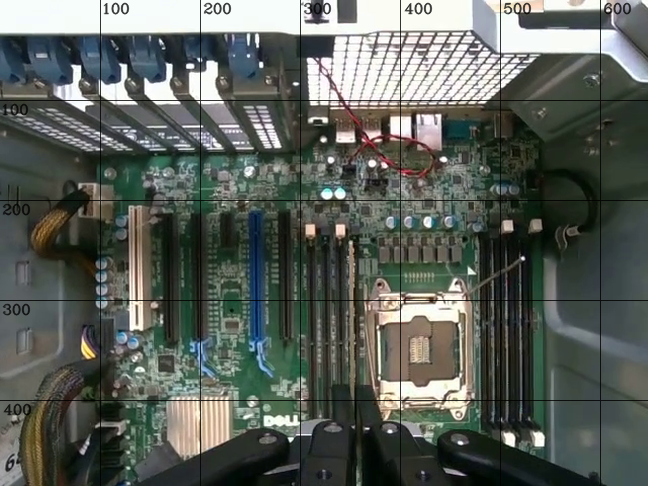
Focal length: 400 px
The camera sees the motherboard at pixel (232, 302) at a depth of 11.3 inches.
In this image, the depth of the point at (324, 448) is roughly 3.5 inches.
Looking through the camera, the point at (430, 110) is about 10.1 inches away.
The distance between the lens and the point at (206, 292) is 11.2 inches.
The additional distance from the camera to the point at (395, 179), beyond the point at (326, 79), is 3.2 inches.
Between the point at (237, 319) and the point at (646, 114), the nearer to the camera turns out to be the point at (646, 114).
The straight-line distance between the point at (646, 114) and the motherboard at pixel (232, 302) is 10.3 inches.
